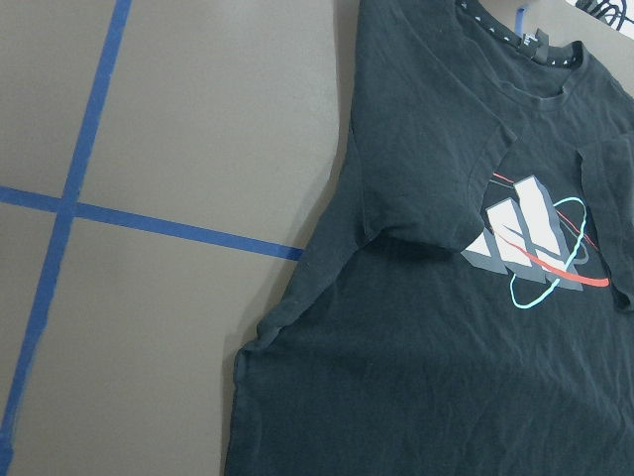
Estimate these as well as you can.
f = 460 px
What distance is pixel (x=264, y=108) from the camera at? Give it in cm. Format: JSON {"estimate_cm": 37.1}
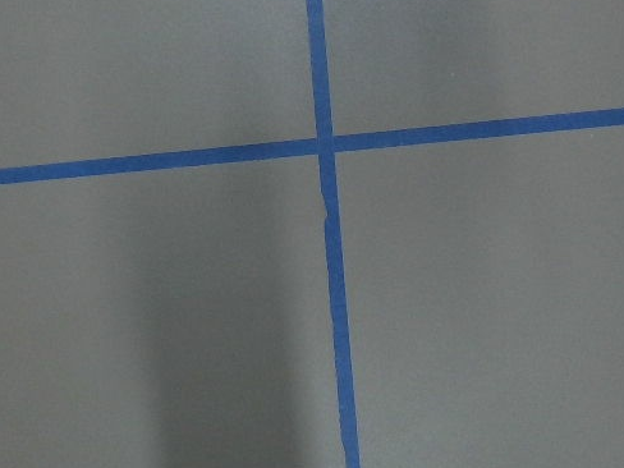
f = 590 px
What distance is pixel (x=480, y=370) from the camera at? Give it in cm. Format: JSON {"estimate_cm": 35.2}
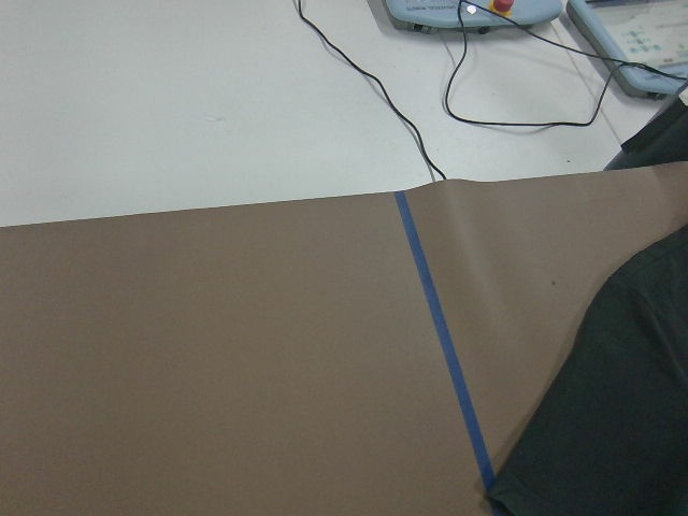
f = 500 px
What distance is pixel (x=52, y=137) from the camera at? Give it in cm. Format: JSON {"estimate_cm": 56.1}
